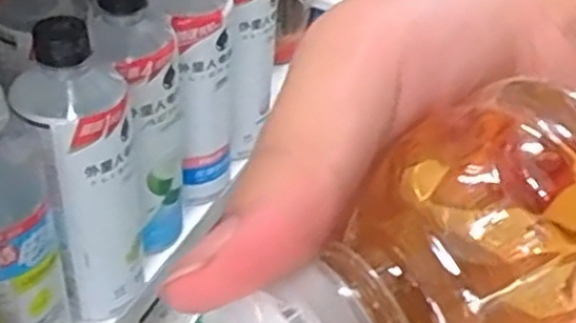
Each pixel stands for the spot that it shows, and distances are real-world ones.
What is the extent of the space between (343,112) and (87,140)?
32.2 cm

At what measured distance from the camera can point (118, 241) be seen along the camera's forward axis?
19.66 inches

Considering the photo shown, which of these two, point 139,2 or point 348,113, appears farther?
point 139,2

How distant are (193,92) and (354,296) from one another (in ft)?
1.432

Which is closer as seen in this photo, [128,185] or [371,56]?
[371,56]

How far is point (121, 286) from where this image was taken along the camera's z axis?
525 millimetres

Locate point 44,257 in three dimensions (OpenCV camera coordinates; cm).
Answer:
(-14.1, 5.6, 44.7)

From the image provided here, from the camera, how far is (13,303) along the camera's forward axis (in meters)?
0.447

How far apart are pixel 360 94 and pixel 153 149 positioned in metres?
0.393

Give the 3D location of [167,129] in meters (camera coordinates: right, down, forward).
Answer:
(-0.082, -0.022, 0.523)

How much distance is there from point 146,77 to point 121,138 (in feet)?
0.166

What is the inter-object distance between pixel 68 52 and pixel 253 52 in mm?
219

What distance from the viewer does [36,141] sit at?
43.5cm

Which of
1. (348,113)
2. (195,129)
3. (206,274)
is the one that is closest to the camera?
(206,274)

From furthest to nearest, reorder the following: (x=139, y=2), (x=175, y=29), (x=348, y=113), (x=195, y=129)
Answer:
(x=195, y=129), (x=175, y=29), (x=139, y=2), (x=348, y=113)

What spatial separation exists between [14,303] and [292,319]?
0.370 meters

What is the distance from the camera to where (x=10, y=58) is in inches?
19.93

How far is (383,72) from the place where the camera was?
0.150 metres

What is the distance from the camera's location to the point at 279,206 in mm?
127

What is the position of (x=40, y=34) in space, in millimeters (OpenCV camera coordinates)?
(-137, -71, 426)

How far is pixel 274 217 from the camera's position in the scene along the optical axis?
0.125 m

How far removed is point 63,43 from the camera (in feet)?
1.369

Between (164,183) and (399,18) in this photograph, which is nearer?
(399,18)
